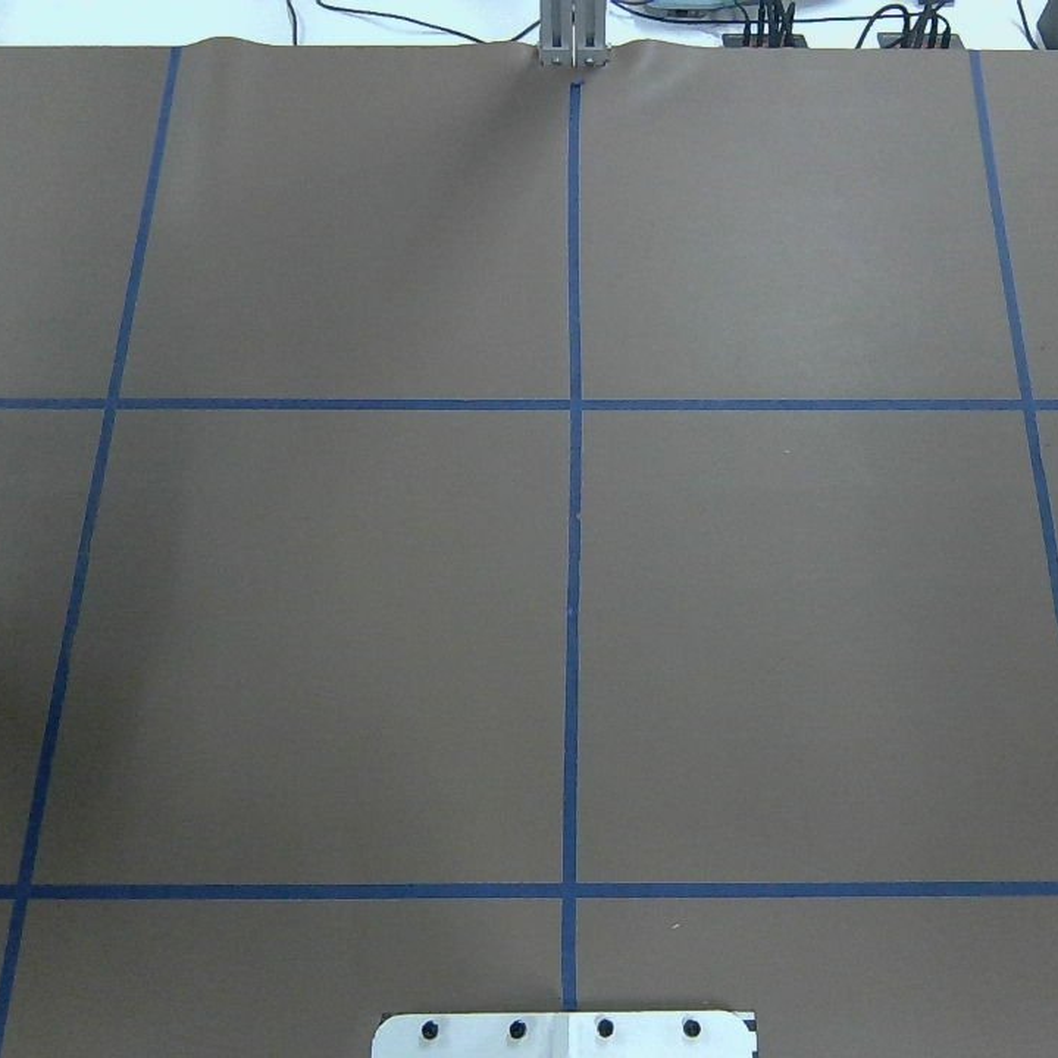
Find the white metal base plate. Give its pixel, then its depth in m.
(573, 1035), 0.710 m
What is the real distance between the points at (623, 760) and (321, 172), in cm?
62.8
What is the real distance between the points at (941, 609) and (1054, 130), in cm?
52.5
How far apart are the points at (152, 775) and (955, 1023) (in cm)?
62.5
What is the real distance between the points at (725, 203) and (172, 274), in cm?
52.1
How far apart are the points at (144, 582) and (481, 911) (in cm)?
38.2
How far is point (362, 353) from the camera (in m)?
0.924
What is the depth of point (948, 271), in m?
0.958
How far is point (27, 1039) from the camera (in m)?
0.715
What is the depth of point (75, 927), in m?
0.743
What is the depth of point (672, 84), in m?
1.029
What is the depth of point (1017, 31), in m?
1.192
